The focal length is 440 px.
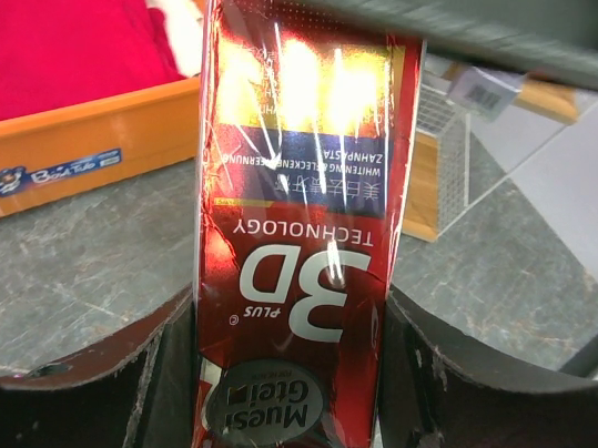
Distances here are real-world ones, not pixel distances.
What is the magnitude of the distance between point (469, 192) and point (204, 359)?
2.071 feet

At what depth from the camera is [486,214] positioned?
659mm

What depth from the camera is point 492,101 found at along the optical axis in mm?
340

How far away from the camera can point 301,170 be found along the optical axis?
111 mm

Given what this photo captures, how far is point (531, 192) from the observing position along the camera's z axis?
27.81 inches

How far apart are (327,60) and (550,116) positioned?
36.9cm

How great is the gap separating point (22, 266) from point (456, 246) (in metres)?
0.538

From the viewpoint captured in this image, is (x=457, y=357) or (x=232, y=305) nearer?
(x=457, y=357)

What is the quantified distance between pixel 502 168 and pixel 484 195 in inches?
3.23

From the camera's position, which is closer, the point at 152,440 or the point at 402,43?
the point at 152,440

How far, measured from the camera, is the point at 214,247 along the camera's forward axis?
0.113 m

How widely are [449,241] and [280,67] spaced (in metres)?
0.554

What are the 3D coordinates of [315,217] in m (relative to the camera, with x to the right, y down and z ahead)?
(0.004, -0.002, 0.113)

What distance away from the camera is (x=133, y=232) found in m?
0.497

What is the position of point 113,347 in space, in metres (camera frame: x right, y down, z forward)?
(-0.037, 0.025, 0.086)

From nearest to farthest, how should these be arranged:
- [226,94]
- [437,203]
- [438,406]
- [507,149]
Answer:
[438,406], [226,94], [437,203], [507,149]

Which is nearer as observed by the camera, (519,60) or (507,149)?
(519,60)

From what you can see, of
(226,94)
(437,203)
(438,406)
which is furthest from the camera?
(437,203)

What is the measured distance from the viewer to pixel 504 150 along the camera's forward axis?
2.378 feet

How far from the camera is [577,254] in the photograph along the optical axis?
67.6 centimetres

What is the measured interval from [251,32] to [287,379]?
3.56 inches

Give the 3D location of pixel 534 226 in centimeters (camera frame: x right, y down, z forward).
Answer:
(36.5, 0.4, 67.5)

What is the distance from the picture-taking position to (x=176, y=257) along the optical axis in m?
0.497
